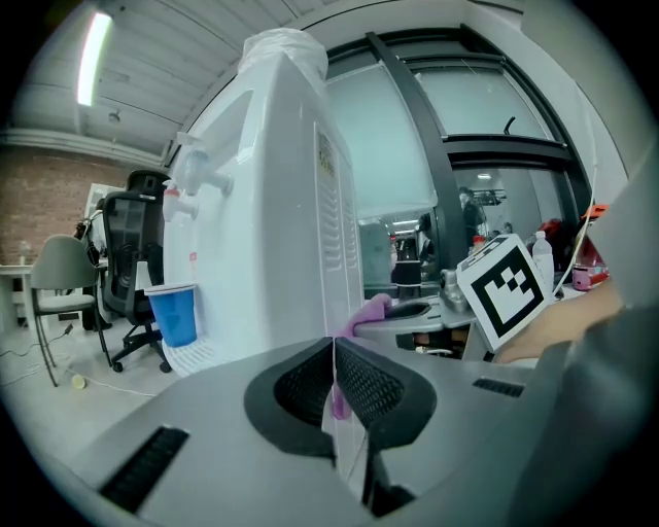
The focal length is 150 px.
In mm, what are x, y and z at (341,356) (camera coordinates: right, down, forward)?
(7, 62, 95)

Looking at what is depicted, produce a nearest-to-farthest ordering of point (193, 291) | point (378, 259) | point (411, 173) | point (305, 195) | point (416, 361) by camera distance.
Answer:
point (416, 361) < point (305, 195) < point (193, 291) < point (411, 173) < point (378, 259)

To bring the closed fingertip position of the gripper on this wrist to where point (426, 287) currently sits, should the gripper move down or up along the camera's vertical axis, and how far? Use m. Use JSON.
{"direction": "down", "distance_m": 0.042}

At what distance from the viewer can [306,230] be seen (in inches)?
5.69

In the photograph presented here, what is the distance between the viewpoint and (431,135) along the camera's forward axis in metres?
0.514

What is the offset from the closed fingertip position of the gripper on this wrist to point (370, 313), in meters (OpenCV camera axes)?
(0.039, 0.006, 0.070)

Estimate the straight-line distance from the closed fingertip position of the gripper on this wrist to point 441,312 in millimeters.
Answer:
91

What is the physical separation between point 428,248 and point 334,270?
0.682 m

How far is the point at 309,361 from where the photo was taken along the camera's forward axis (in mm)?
78

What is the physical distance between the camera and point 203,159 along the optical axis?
115 millimetres

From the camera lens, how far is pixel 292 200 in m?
0.136

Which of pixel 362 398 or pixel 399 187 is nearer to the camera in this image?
pixel 362 398

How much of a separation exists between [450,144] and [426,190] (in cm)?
25.0

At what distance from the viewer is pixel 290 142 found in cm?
13.4

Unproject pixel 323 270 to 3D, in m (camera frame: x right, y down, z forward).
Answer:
(-0.008, 0.007, 0.173)

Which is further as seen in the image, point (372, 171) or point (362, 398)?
point (372, 171)

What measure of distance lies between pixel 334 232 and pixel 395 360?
0.168m

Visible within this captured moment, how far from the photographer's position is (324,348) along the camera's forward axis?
94 millimetres

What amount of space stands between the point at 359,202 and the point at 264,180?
726mm

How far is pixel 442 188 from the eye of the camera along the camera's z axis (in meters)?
0.526

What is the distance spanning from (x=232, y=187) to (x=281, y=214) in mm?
87

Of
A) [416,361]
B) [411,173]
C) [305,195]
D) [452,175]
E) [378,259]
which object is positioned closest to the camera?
[416,361]

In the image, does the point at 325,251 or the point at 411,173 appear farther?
the point at 411,173

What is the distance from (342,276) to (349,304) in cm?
5.1

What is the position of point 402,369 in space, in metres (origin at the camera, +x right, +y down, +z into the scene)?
(0.033, 0.049, 0.061)

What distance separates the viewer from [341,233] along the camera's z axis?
0.758 feet

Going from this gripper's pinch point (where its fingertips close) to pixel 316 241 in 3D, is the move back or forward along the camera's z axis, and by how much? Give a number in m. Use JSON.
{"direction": "forward", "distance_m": 0.053}
